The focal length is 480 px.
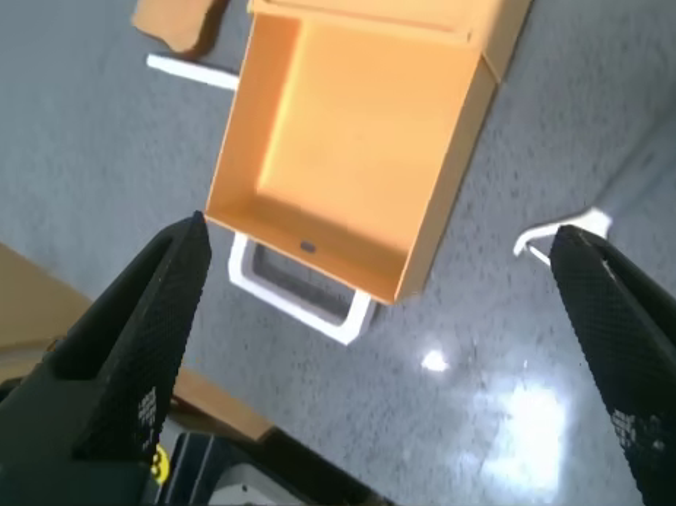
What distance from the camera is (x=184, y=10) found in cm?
48.4

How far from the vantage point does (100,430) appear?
7.2 centimetres

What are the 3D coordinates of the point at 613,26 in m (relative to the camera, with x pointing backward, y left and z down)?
(-0.320, -0.189, -0.155)

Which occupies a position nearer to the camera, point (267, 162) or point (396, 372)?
point (396, 372)

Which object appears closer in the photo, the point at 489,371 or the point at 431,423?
the point at 489,371

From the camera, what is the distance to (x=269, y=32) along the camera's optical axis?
15.57 inches

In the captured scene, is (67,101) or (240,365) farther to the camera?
(67,101)

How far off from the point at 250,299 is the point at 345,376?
0.12m

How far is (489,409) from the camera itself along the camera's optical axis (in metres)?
0.36

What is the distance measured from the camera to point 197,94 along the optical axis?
506 millimetres

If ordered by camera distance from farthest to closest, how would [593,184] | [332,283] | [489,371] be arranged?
[332,283] > [489,371] > [593,184]

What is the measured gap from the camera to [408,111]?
0.38 metres

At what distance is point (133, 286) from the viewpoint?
0.312 ft

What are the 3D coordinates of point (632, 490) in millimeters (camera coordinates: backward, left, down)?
(-319, -203, 164)

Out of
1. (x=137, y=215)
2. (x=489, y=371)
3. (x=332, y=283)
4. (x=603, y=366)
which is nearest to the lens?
(x=603, y=366)

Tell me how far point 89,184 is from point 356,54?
391 mm

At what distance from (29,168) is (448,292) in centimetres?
61.0

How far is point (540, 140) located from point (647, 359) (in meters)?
0.29

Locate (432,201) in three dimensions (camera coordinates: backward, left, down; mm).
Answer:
(-336, -67, -36)

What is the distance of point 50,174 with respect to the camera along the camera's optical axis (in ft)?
2.10

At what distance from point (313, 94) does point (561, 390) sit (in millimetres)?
317

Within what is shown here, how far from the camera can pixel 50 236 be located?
2.108ft

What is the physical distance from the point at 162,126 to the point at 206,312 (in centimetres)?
21.5
